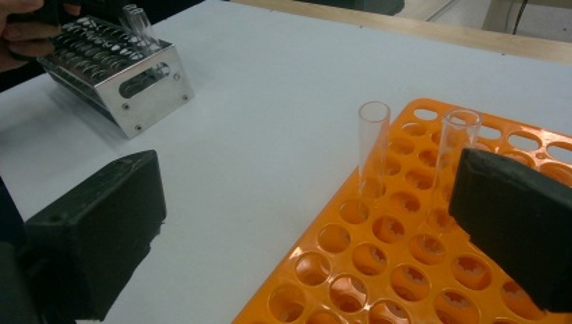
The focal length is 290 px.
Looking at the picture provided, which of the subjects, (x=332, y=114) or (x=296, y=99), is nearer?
(x=332, y=114)

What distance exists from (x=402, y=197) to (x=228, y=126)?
0.704 feet

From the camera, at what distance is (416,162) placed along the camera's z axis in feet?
0.657

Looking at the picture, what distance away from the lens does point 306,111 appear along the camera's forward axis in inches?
13.18

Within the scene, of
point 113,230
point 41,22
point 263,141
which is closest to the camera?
point 113,230

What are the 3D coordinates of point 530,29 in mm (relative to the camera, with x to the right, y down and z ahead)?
(1367, -744, 1620)

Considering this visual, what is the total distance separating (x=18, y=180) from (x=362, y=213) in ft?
1.213

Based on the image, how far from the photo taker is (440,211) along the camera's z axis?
0.168 meters

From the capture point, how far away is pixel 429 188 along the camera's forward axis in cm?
18.7

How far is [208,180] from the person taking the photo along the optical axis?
0.283 m

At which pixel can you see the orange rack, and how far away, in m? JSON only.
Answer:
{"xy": [378, 269], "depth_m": 0.158}

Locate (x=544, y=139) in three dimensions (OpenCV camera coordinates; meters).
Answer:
(0.176, -0.016, 0.198)

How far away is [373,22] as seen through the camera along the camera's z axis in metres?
0.515

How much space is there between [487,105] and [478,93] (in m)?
0.022

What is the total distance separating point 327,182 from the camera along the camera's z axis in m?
0.261

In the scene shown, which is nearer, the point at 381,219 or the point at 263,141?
the point at 381,219

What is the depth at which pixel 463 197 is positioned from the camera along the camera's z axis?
81mm

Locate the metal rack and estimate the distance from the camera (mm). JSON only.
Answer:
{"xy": [128, 74], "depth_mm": 315}

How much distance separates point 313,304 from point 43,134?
16.27 inches
